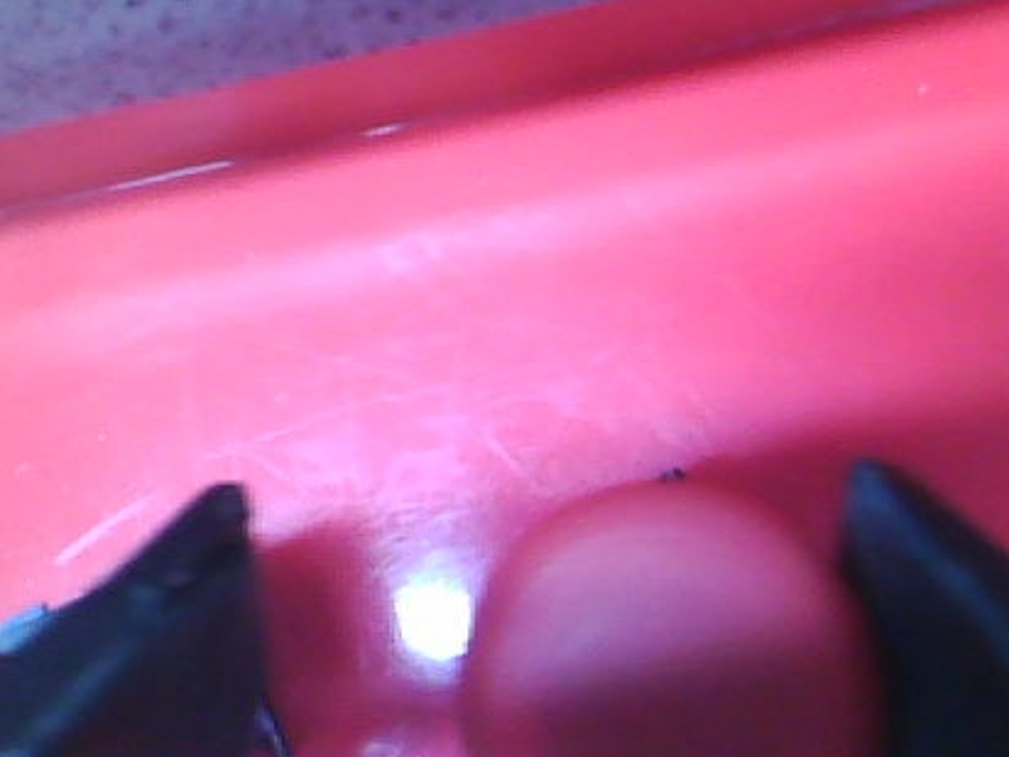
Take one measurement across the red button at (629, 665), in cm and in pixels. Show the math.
Actual span ≈ 3.6 cm
Edge pixels: (466, 665), (875, 665)
Span in the image = 875 − 466 = 409 px
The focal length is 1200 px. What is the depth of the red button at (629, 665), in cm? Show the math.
Distance from the camera = focal length × actual span / span in the image = 1200 × 3.6 / 409 = 10.6 cm
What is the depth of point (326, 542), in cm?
18.7
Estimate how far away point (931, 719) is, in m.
0.105
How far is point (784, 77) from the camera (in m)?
0.191
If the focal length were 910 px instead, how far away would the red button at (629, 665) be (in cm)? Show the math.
Distance from the camera = focal length × actual span / span in the image = 910 × 3.6 / 409 = 8.0 cm
